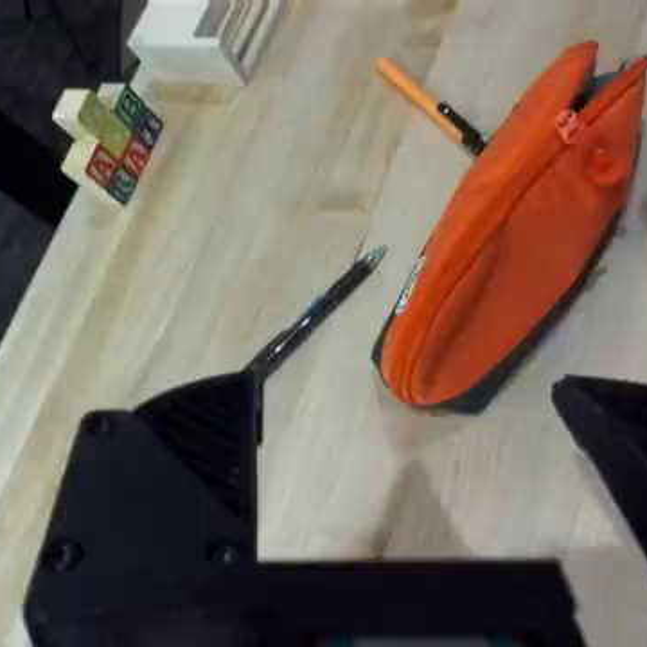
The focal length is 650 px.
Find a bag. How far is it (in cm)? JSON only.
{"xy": [509, 234], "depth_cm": 34.4}
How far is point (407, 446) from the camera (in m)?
0.41
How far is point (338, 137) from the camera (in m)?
0.52
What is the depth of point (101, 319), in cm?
56.4
